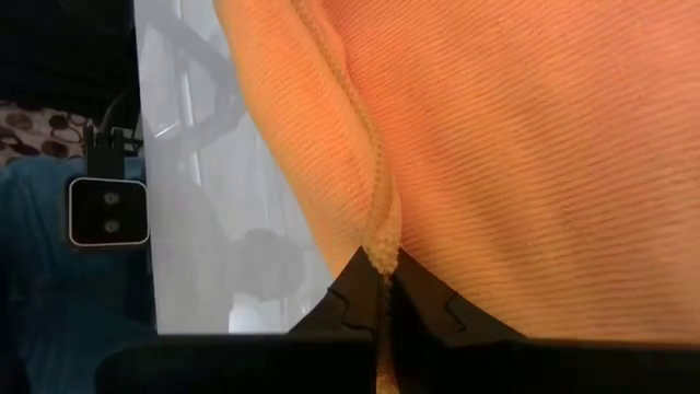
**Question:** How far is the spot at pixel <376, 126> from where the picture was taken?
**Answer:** 131 mm

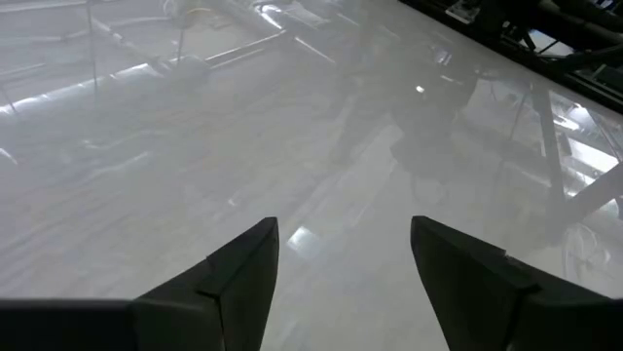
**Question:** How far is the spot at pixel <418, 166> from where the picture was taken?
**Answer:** 264 mm

